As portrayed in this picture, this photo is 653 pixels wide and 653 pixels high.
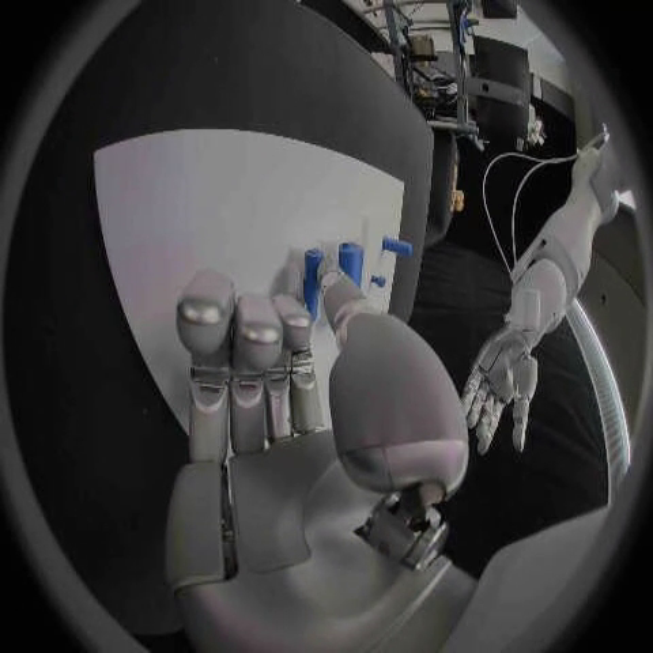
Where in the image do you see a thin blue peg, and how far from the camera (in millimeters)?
(312,282), 135 millimeters

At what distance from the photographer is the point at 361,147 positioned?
0.158 m

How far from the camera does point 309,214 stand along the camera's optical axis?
0.132m

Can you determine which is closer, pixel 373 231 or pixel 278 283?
pixel 278 283

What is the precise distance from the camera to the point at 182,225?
7.0 centimetres

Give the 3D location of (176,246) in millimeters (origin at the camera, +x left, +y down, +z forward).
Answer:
(71, -31, 70)

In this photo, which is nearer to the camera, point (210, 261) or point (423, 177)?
point (210, 261)

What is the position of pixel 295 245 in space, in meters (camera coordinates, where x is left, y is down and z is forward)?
(0.019, -0.048, 0.131)

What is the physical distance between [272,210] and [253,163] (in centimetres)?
2.7

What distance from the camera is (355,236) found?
7.34 inches

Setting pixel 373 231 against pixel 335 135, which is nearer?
pixel 335 135

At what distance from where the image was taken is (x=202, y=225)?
7.7 centimetres

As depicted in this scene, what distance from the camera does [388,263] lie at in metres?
0.294

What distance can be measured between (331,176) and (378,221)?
108mm

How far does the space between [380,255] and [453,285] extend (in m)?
1.814

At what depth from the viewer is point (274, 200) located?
0.106 m

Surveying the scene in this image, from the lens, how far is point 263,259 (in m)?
0.113

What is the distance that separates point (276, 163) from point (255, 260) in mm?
53
